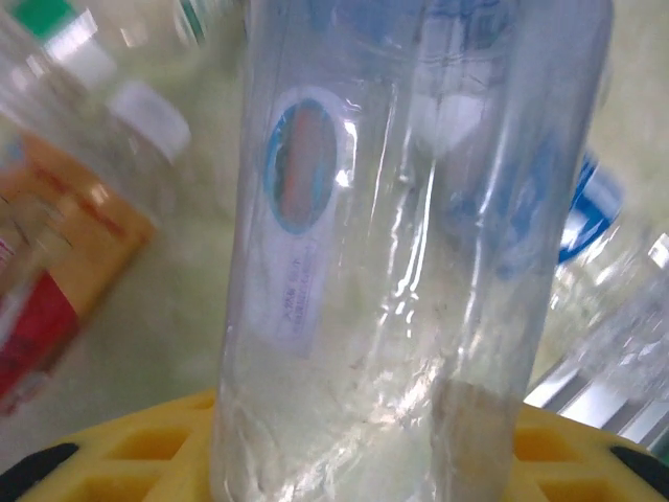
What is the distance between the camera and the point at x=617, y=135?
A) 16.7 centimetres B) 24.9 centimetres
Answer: B
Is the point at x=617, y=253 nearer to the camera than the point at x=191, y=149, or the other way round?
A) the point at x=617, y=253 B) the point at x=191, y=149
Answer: B
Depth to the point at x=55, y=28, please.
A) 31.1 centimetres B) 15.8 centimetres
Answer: B
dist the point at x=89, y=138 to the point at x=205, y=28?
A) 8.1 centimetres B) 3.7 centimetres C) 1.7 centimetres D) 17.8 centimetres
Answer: A
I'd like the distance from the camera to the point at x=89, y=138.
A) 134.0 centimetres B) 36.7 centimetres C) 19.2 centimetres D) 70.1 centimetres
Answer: C
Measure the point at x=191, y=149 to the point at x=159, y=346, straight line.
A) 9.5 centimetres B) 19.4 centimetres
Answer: A
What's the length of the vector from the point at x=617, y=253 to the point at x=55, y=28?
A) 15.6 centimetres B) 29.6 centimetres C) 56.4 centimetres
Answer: B
